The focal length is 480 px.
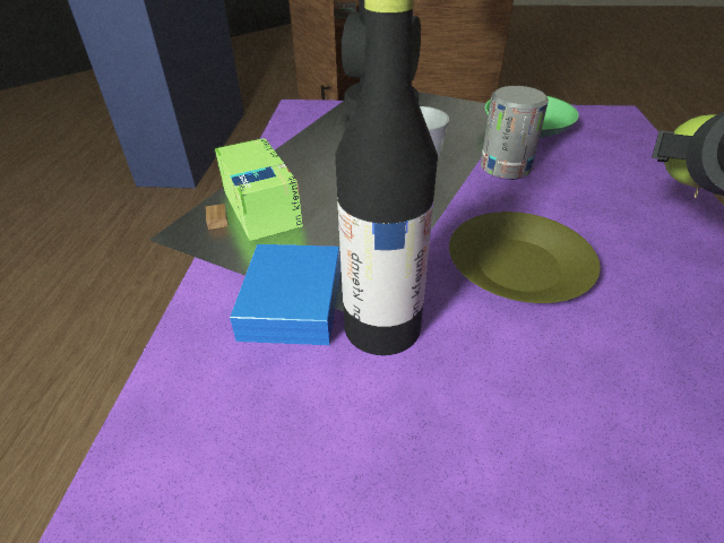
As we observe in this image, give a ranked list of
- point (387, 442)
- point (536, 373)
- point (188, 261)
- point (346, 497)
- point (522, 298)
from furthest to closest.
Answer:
point (188, 261), point (522, 298), point (536, 373), point (387, 442), point (346, 497)

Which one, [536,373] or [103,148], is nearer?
[536,373]

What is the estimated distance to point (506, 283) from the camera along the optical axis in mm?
516

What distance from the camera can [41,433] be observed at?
1.191 m

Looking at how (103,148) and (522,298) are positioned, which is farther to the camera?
(103,148)

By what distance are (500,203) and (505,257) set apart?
0.400 ft

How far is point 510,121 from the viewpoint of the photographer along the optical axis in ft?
2.072

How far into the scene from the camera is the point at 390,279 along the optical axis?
38.7 cm

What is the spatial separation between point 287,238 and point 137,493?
1.053ft

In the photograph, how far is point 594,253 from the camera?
1.723ft

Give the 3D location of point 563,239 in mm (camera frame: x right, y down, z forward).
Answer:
(234, -37, 557)

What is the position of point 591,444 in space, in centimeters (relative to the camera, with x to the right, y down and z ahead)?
(18.1, 13.6, 37.9)

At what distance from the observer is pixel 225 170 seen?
59.4cm

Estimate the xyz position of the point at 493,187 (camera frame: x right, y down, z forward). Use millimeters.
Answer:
(185, -118, 674)

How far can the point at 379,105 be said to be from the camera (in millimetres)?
314

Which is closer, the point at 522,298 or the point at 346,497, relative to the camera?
the point at 346,497

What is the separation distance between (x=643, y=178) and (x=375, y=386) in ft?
1.729

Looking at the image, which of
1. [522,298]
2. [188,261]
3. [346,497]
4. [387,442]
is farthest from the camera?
[188,261]

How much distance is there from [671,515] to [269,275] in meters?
0.382

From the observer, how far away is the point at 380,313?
1.353 ft

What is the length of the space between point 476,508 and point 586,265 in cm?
29.6

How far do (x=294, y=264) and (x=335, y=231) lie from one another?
4.57 inches

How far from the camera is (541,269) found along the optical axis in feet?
1.747
